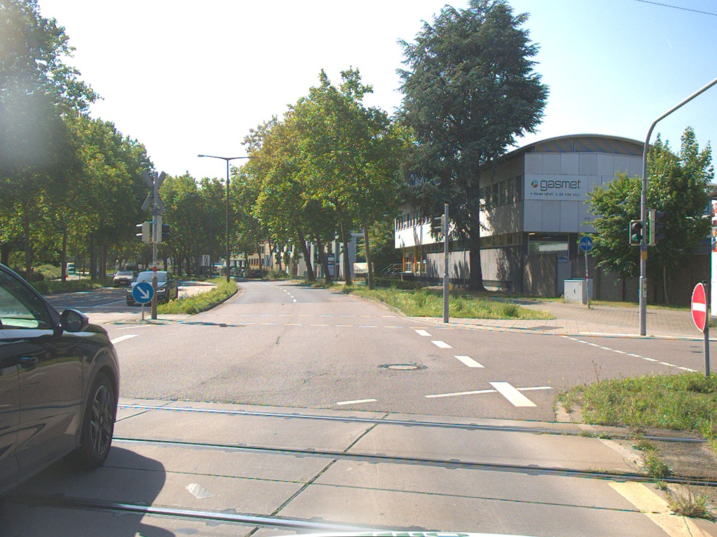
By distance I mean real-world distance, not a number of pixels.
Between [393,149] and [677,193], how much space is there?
16.2m

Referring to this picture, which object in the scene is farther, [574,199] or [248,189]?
[248,189]

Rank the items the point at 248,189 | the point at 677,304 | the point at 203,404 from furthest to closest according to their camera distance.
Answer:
the point at 248,189, the point at 677,304, the point at 203,404

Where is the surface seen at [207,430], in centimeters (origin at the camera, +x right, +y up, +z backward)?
(-146, -150, -707)

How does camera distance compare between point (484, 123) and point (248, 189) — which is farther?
point (248, 189)

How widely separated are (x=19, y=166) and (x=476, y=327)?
33226 mm

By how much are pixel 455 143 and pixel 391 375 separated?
3853 centimetres

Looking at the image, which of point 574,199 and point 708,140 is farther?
point 574,199

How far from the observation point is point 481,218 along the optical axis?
5324 centimetres

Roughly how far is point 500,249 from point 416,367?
40693mm

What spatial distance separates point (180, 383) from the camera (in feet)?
31.1

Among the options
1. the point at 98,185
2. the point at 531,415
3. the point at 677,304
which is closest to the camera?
the point at 531,415

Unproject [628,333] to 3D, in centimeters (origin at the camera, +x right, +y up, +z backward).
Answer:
(675, -155, -1792)

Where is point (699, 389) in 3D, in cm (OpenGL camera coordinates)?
(425, -144, -895)

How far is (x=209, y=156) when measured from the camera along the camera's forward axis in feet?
213

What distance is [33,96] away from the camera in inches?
1632

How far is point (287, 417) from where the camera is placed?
765cm

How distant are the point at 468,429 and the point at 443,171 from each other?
128 feet

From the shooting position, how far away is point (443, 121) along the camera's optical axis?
44.8 m

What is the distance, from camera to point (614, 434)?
6.91m

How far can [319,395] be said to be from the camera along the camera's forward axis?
882 cm

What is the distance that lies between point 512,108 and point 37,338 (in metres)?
42.0

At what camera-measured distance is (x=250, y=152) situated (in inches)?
2712
